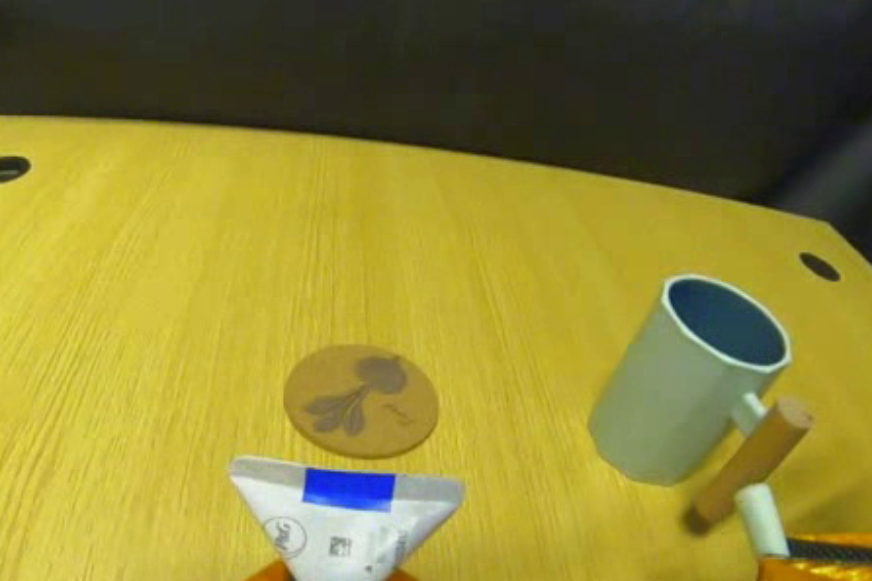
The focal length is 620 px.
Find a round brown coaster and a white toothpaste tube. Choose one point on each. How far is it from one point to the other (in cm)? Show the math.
Round brown coaster: pixel (362, 400), depth ≈ 33.2 cm
White toothpaste tube: pixel (347, 529), depth ≈ 12.6 cm
Difference across the image ≈ 0.9 cm
Depth difference = 33.2 − 12.6 = 20.6 cm
Total distance = √(difference across the image² + depth difference²) = √(0.9² + 20.6²) = 20.6 cm
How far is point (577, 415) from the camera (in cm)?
34.5
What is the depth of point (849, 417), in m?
0.370
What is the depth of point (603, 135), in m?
0.611
